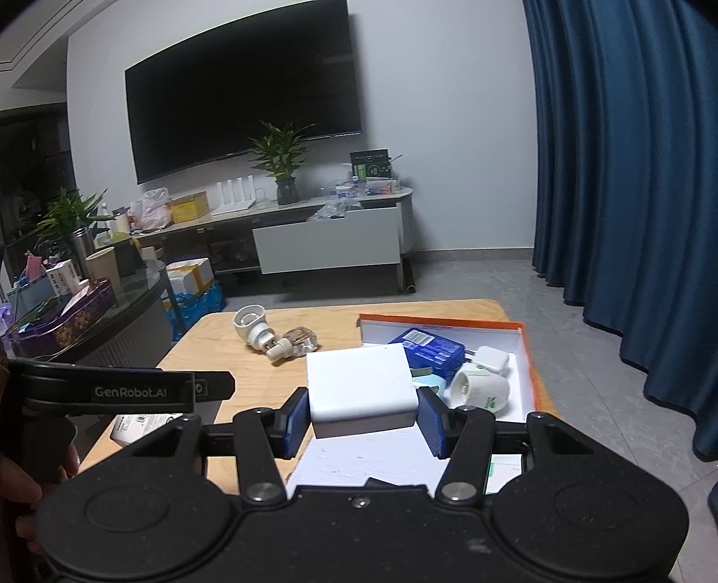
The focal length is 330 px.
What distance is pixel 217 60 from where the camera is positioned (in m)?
1.171

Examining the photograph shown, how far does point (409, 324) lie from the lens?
16.84 inches

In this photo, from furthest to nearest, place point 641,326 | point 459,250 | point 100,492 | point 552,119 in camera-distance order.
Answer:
point 459,250 > point 552,119 > point 641,326 > point 100,492

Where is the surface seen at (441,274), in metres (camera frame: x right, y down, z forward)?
(0.376, -0.205, 1.582)

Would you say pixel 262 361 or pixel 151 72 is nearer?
pixel 262 361

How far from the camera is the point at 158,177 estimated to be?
1528 millimetres

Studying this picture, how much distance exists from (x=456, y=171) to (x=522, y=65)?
2.265 ft

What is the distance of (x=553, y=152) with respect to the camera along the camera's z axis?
3.825 feet

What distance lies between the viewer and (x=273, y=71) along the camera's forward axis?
1.219 meters

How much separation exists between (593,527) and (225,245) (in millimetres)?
1597

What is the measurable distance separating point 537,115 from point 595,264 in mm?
742

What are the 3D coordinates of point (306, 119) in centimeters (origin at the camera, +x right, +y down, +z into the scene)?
(-26.6, -91.0, 133.9)

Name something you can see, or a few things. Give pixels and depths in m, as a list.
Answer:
- orange-rimmed box (527, 354): 0.333 m
- white power brick (361, 381): 0.129 m
- small white charger (489, 359): 0.356 m

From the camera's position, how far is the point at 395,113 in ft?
4.466

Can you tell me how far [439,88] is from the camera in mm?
1271

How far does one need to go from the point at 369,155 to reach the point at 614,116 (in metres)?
1.043

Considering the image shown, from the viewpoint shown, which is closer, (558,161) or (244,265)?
(558,161)

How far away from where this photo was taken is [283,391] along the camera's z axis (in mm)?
390
